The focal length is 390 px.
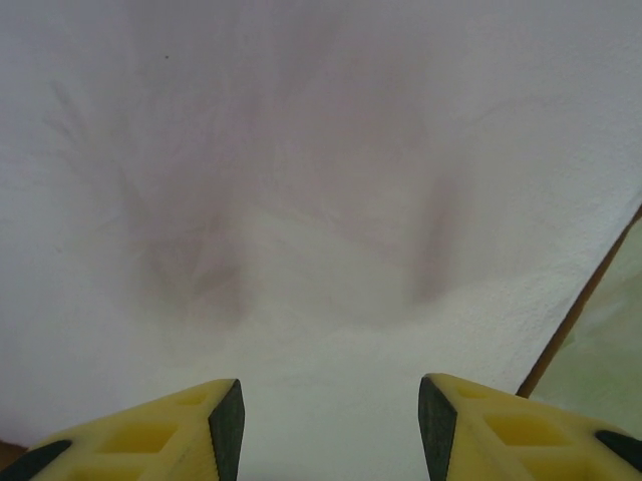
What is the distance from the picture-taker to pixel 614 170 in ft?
0.30

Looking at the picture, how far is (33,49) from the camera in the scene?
88mm

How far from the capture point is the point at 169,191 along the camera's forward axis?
9.7 centimetres

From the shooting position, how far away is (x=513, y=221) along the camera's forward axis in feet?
0.31

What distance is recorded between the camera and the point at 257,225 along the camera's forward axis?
0.323 feet

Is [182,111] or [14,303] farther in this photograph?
[14,303]

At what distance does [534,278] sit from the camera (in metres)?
0.10

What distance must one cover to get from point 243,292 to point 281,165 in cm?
3.6

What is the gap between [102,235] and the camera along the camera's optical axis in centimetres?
10.2

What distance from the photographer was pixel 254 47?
3.35 inches

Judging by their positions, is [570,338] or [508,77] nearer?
[508,77]

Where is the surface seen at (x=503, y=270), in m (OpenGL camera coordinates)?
(0.045, -0.007, -0.098)

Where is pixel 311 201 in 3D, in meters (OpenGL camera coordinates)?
(-0.003, 0.010, -0.096)

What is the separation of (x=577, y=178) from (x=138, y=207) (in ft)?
0.35

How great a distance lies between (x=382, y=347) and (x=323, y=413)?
0.03 meters

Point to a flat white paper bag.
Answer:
[321, 200]

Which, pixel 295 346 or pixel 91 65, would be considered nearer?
pixel 91 65

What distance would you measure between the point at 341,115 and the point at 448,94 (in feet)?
0.08
